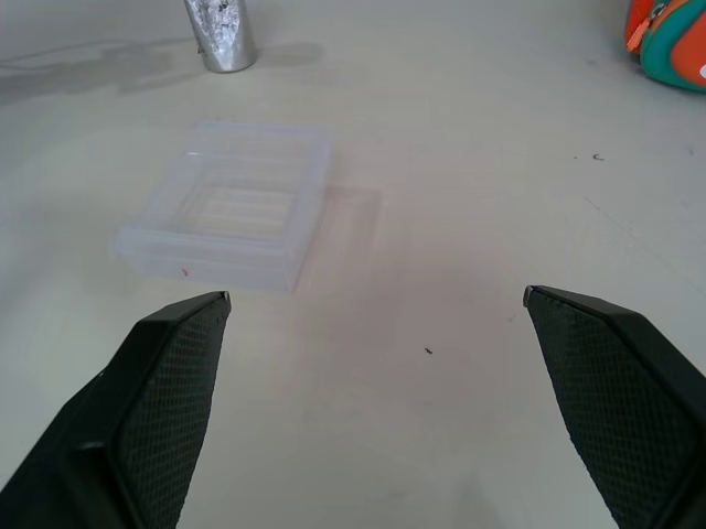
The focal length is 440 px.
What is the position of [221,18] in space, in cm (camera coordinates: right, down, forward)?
(-10.9, -22.0, 38.1)

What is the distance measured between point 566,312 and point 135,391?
8.0cm

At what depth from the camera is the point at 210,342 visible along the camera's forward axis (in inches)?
3.61

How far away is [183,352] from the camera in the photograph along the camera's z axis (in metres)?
0.076

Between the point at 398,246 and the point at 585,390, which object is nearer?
the point at 585,390

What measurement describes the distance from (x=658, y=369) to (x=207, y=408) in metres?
0.080

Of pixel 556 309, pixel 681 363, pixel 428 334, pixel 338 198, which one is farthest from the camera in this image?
pixel 338 198

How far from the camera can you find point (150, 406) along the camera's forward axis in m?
0.064

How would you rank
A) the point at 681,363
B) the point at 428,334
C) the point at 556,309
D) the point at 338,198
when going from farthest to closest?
the point at 338,198 > the point at 428,334 > the point at 556,309 > the point at 681,363

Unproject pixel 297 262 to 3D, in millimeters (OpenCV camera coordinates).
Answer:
(-27, -2, 253)

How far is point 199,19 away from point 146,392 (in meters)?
0.411

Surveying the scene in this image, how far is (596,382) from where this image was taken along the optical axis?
77 millimetres

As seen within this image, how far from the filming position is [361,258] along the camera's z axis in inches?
10.26

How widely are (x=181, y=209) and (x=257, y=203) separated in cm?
5.2

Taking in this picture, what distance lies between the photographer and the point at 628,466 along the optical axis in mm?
68

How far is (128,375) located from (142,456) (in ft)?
0.039

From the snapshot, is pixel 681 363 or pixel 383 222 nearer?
pixel 681 363

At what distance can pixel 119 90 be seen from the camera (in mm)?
419

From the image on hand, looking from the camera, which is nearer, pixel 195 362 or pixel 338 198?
pixel 195 362

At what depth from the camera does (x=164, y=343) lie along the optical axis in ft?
0.232

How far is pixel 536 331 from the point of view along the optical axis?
101 millimetres

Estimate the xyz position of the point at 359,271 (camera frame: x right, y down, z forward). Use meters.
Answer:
(0.009, 0.003, 0.253)
